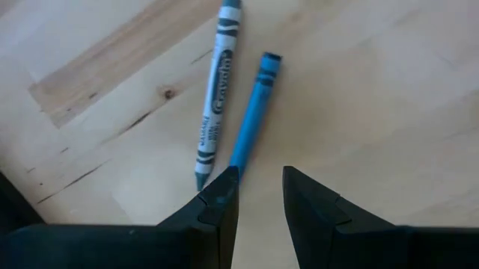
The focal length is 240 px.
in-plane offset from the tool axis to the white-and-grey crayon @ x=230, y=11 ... Left: 1.5 cm / up: 7.0 cm
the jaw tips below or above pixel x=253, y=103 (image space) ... Below
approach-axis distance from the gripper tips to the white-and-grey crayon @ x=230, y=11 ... 1.5 cm
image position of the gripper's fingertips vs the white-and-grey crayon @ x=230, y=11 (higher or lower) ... Lower
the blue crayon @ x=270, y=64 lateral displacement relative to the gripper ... Right: 0.3 cm
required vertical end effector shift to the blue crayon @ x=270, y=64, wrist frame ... Up: 4.9 cm
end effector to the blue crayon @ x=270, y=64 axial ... 1.3 cm
